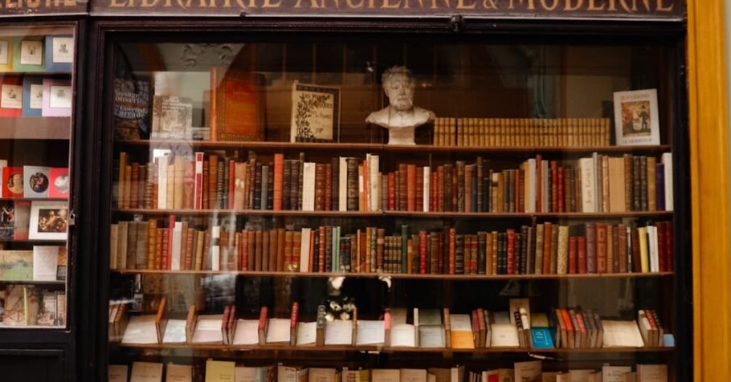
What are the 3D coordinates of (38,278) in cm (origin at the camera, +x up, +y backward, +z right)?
(-48, -383, -179)

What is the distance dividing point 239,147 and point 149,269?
0.86 m

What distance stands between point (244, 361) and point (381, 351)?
78cm

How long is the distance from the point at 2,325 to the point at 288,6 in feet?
7.45

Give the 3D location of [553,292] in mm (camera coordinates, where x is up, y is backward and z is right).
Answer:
(-578, -3942, 1067)

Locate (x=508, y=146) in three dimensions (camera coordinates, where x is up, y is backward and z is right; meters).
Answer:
(0.26, -4.02, 0.83)

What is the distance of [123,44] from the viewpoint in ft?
12.6

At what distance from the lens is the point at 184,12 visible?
374cm

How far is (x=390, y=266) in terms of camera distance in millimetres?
3951

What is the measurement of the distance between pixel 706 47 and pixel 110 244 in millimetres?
3296

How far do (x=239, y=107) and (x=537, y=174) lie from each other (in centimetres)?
176

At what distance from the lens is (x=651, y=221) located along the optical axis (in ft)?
12.7

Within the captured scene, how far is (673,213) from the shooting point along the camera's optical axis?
3.72 meters

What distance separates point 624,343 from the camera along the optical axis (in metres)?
3.89

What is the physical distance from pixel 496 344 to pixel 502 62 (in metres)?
1.61

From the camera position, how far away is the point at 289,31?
12.3 feet

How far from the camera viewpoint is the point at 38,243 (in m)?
3.84

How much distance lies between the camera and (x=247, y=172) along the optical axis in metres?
4.01
